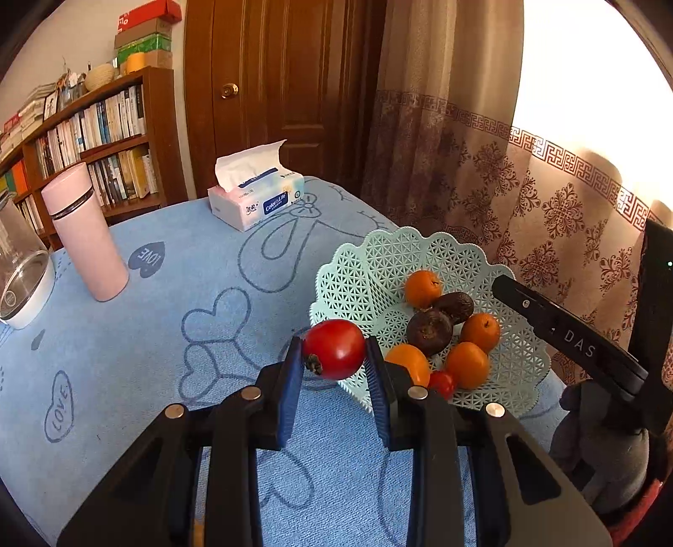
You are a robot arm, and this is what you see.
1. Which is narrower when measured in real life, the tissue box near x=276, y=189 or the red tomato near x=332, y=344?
The red tomato
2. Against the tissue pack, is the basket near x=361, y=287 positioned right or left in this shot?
Right
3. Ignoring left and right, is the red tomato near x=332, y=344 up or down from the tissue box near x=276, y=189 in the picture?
Down
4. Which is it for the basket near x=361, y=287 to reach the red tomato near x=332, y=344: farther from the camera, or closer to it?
Closer
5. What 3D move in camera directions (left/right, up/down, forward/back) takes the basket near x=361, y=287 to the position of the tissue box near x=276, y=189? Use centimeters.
Left by 11.0 centimeters; up by 13.9 centimeters; forward by 10.6 centimeters
